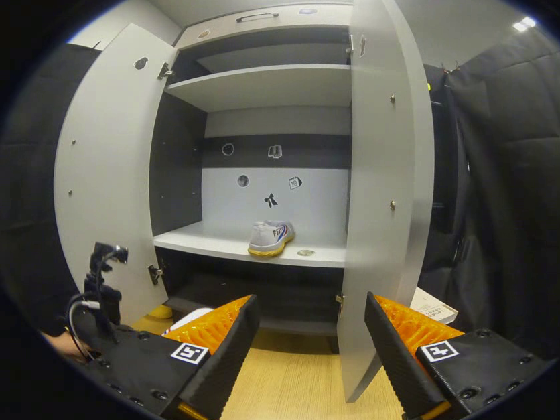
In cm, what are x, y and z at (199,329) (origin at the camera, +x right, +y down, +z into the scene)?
(-4.7, 7.3, 9.4)

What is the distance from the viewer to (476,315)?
541 millimetres

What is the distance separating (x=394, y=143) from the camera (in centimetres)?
13.4

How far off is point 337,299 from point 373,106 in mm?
375

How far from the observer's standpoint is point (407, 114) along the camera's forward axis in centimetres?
10.4

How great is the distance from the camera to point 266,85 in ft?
1.46

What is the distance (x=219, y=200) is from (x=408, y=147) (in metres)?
0.66

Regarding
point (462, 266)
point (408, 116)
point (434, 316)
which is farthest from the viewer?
point (462, 266)

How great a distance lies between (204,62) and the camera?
492 mm

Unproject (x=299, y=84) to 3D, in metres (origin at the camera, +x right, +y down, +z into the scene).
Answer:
(0.035, -0.342, 0.432)

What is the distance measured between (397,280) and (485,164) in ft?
3.25

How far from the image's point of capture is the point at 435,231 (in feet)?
2.78

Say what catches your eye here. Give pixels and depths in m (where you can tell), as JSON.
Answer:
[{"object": "wooden floor", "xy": [297, 384]}, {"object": "small round disc", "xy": [305, 252], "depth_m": 0.435}, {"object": "shelved shoe", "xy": [270, 238], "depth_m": 0.398}, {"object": "flat box", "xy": [434, 307], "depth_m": 0.472}]

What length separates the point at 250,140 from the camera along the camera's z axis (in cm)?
65.2

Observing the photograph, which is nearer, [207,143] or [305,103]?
[305,103]

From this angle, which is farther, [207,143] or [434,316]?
[207,143]

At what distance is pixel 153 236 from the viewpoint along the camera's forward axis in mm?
481

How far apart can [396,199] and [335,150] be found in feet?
1.68
